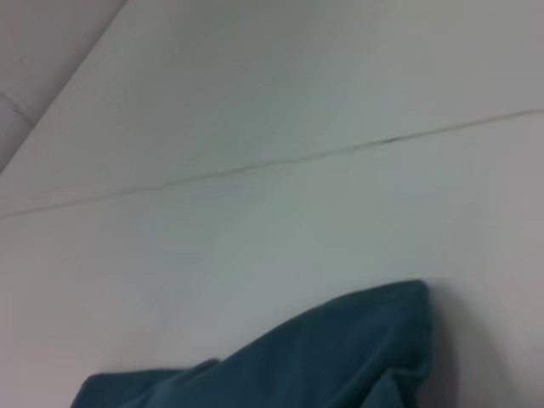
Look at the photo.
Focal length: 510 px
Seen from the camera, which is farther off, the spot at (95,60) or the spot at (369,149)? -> In this photo, of the spot at (95,60) and the spot at (369,149), the more distant one is the spot at (95,60).
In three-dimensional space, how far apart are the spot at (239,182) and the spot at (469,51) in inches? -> In the real scene, the spot at (239,182) and the spot at (469,51) are separated by 8.5 in, point to point.
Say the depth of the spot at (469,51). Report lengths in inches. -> In camera coordinates, the spot at (469,51) has a depth of 15.9 in.
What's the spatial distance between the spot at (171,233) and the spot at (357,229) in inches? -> The distance separating the spot at (171,233) and the spot at (357,229) is roughly 7.5 in.
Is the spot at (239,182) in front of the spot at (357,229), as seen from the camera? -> no
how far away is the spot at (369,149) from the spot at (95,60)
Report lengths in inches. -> The segment joining the spot at (95,60) and the spot at (369,149) has a length of 28.7 in.
